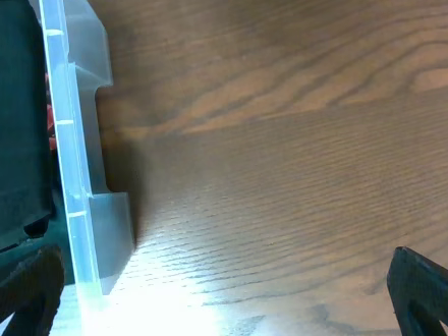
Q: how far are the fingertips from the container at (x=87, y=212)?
0.117m
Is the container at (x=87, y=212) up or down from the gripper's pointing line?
down
